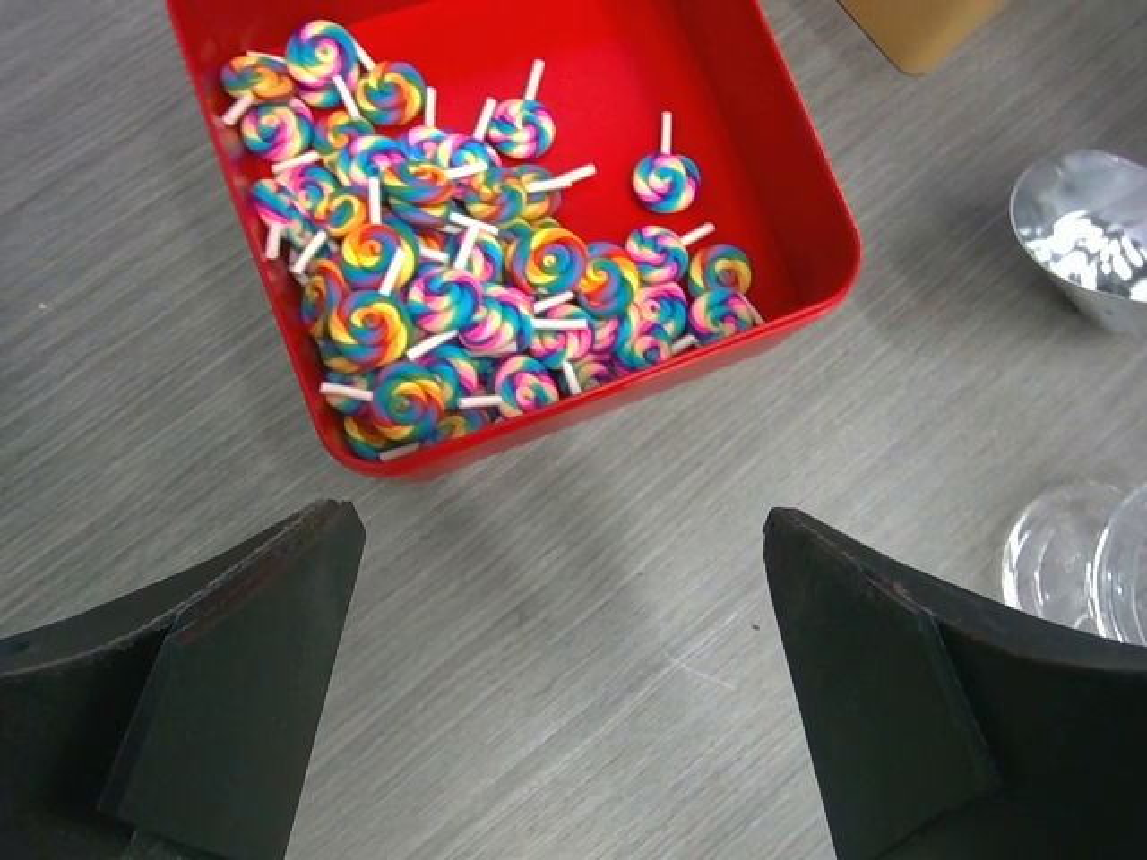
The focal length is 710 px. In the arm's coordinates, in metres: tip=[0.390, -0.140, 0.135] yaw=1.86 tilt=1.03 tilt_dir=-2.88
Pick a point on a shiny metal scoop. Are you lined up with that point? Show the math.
Shiny metal scoop: at (1081, 201)
Spot straight below the gripper: (547, 528)
Gap right in the image ≈ 0.202 m
Gap up in the image ≈ 0.124 m
Image right, in the arm's axes = (cos(yaw), sin(yaw)) = (cos(1.86), sin(1.86)) = (-0.285, 0.958)
Image up, in the arm's axes = (-sin(yaw), cos(yaw)) = (-0.958, -0.285)
Move = gap right × image right + gap up × image up = 0.202 × (-0.285, 0.958) + 0.124 × (-0.958, -0.285) = (-0.176, 0.158) m
New position = tip + move = (0.390, -0.140) + (-0.176, 0.158) = (0.214, 0.018) m
Distance to move = √((-0.176)² + 0.158²) = 0.237 m
Lined up (within 0.02 m)? 0.237 ≥ 0.02, so no
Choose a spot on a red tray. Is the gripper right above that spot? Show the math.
Red tray: at (628, 61)
Spot straight below the gripper: (547, 528)
Gap right in the image ≈ 0.031 m
Gap up in the image ≈ 0.190 m
Image right, in the arm's axes = (cos(yaw), sin(yaw)) = (cos(1.86), sin(1.86)) = (-0.285, 0.958)
Image up, in the arm's axes = (-sin(yaw), cos(yaw)) = (-0.958, -0.285)
Move = gap right × image right + gap up × image up = 0.031 × (-0.285, 0.958) + 0.190 × (-0.958, -0.285) = (-0.191, -0.024) m
New position = tip + move = (0.390, -0.140) + (-0.191, -0.024) = (0.199, -0.164) m
Distance to move = √((-0.191)² + (-0.024)²) = 0.193 m
Lined up (within 0.02 m)? 0.193 ≥ 0.02, so no
